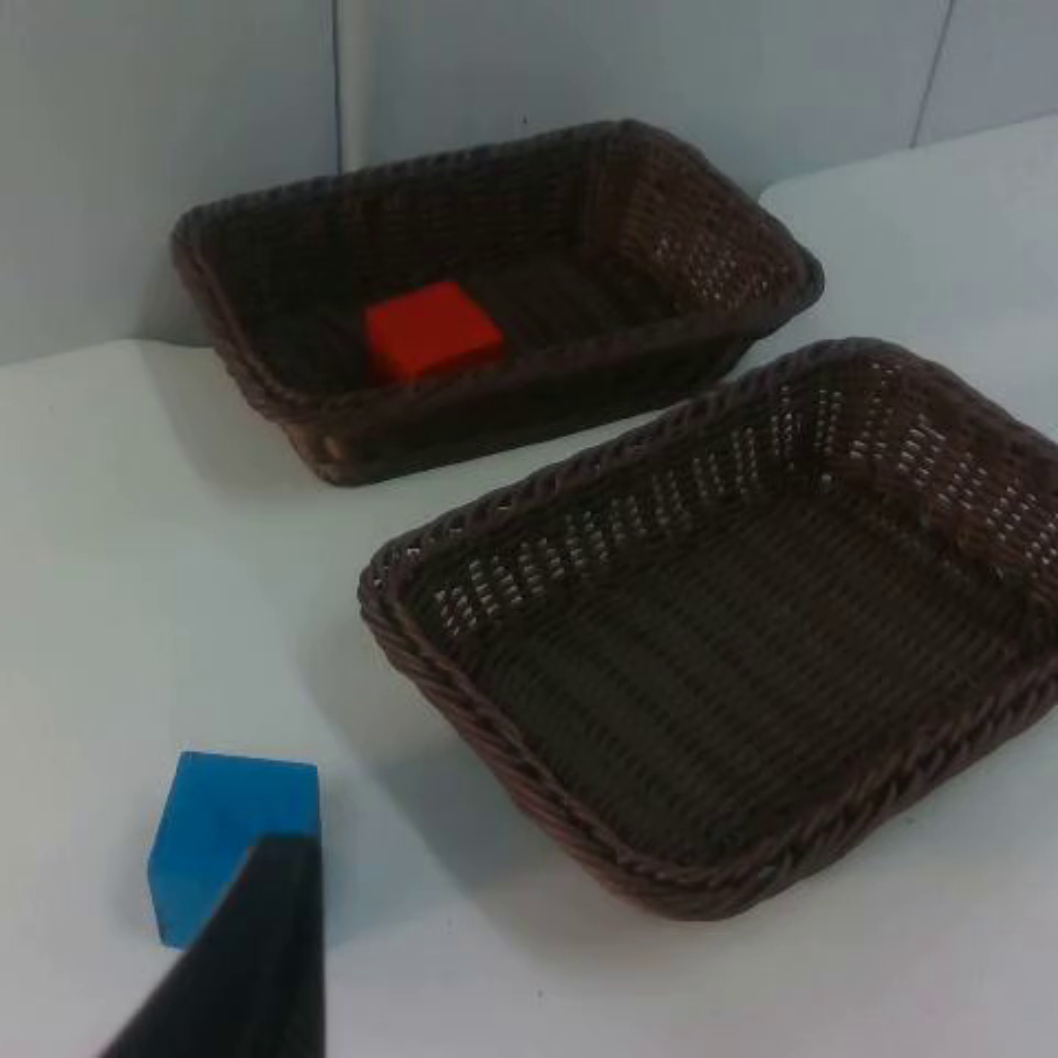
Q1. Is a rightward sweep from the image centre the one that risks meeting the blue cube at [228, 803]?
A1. No.

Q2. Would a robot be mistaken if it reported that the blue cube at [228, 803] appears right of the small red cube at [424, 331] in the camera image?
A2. Yes.

